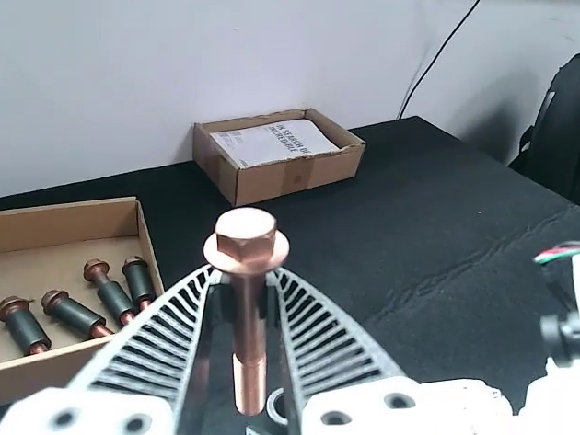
Determine whether the bolt at (246, 302) or the point at (64, 136) is closer to the camera.
Answer: The bolt at (246, 302).
the point at (258, 332) or the point at (131, 32) nearer to camera
Answer: The point at (258, 332).
What is the distance between the bolt at (246, 302) and the point at (194, 368), measured point to point, in inches?
Answer: 1.2 inches.
closest to cam between the point at (300, 255) and the point at (301, 117)?
Answer: The point at (300, 255).
distance camera the point at (194, 368)
In inches, please.
Answer: 3.6 inches.
Where along the depth axis is the point at (264, 42), counting from the camera, in inches?
Answer: 20.0 inches.
Judging from the image, how far is the point at (131, 32) from the point at (64, 136), in inches?
Answer: 4.9 inches.
